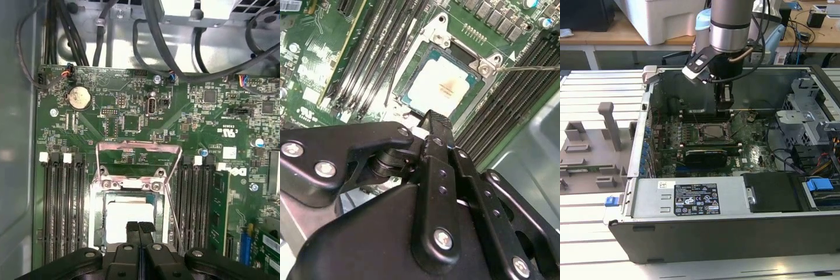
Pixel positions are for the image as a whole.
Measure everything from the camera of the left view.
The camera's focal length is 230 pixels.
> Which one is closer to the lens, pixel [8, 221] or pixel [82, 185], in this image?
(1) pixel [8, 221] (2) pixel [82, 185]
(1) pixel [8, 221]
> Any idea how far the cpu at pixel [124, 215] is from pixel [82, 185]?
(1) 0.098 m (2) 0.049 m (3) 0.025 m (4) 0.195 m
(2) 0.049 m
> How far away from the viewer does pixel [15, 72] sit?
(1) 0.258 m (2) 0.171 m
(2) 0.171 m
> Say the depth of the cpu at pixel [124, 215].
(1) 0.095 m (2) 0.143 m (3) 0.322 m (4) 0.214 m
(4) 0.214 m
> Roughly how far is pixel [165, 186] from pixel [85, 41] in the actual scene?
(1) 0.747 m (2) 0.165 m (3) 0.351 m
(2) 0.165 m
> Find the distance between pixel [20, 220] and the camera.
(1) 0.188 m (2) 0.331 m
(1) 0.188 m
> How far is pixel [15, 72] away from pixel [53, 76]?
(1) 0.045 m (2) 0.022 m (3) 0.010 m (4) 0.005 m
(1) 0.045 m
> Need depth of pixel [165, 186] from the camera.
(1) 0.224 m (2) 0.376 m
(1) 0.224 m
